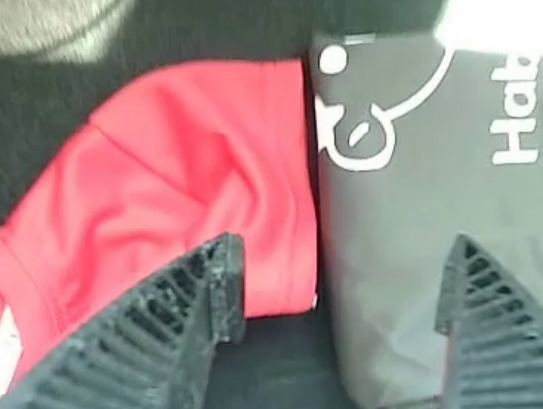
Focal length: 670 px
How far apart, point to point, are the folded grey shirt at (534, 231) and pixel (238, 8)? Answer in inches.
6 in
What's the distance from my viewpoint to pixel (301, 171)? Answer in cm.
27 cm
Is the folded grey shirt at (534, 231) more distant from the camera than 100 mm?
yes
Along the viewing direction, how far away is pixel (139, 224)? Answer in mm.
273 mm
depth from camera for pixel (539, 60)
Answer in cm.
28 cm
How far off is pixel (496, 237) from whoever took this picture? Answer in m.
0.27 m
